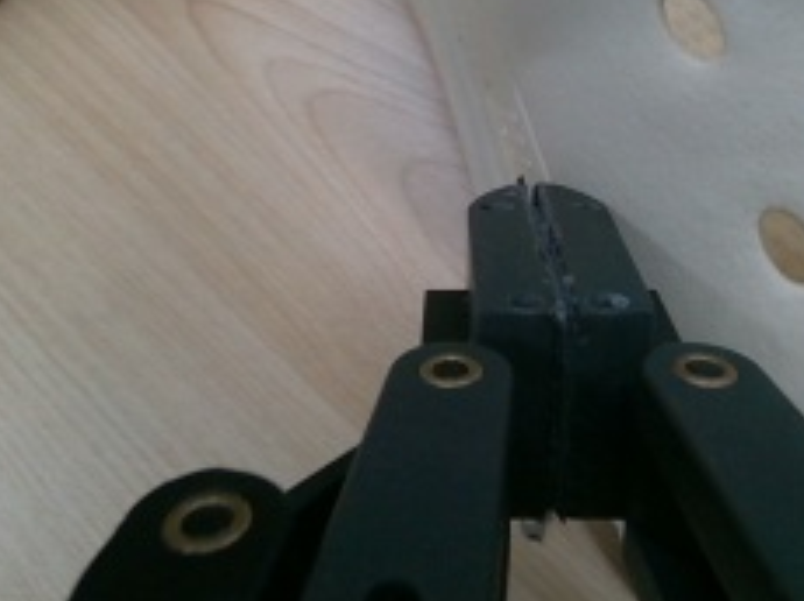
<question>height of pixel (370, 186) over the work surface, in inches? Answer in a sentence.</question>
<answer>Measured up from the work surface, pixel (370, 186) is at 0.0 inches.</answer>
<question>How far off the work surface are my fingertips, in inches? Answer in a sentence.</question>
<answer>The tool tip's height over the work surface is 1.5 inches.</answer>
